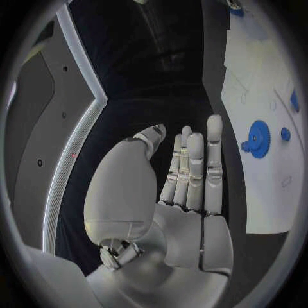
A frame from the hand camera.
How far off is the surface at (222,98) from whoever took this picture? 26.2 centimetres
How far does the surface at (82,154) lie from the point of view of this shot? 89.1 centimetres
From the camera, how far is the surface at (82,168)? 80.0 centimetres
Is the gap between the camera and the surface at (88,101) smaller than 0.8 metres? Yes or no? no
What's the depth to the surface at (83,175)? 75.0 centimetres
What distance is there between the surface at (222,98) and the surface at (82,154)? 137.4 centimetres
